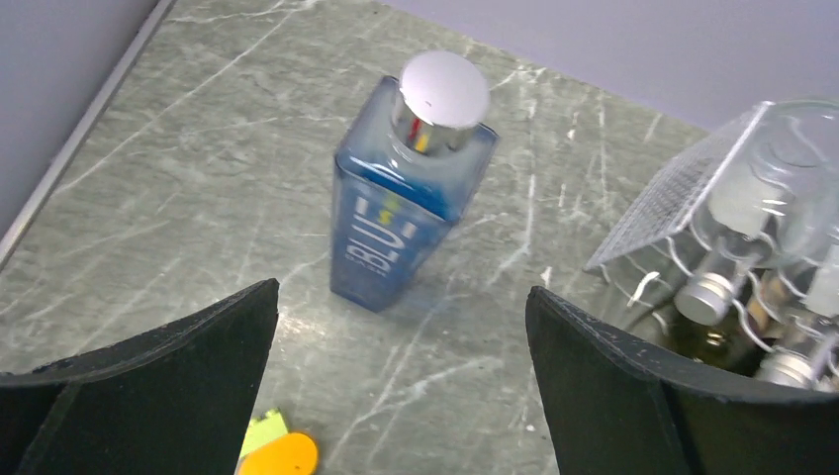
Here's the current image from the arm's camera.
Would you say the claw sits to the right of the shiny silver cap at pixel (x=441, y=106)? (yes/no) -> no
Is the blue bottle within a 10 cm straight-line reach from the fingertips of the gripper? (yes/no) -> yes
